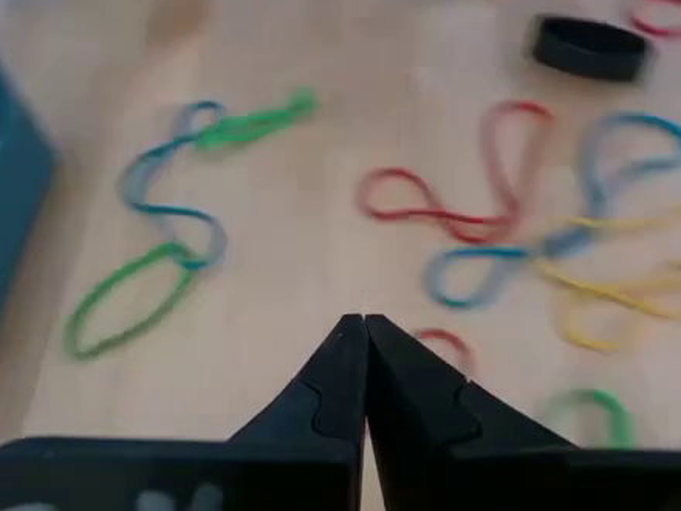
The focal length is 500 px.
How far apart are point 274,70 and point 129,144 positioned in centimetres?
10.3

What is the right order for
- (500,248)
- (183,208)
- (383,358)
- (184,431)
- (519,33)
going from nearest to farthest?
(383,358)
(184,431)
(500,248)
(183,208)
(519,33)

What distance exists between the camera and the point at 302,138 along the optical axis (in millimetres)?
284

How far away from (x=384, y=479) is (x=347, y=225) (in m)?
0.172

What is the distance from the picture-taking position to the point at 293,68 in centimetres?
31.6

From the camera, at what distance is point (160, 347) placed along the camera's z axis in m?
0.229

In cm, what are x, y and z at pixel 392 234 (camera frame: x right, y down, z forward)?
(2.4, -1.0, 24.4)

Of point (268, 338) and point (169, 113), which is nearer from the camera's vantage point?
point (268, 338)

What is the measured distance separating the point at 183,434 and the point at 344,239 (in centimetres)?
11.5

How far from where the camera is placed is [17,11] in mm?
407

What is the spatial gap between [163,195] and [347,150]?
0.107 metres

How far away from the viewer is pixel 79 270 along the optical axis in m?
0.258

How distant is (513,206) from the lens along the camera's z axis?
9.57 inches

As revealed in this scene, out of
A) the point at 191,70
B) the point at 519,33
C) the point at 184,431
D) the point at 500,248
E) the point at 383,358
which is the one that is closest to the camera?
the point at 383,358

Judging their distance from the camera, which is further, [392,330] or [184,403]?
[184,403]

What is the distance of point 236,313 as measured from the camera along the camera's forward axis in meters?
0.233

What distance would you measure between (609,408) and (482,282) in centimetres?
6.7

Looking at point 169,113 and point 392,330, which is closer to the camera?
point 392,330

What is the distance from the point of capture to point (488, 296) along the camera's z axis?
0.222 m

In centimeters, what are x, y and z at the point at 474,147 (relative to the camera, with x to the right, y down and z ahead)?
(6.8, -5.6, 26.4)

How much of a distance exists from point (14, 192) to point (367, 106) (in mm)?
200

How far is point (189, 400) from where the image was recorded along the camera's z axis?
21.5cm

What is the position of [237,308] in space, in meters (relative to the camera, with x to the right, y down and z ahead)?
(-0.049, 0.025, 0.235)
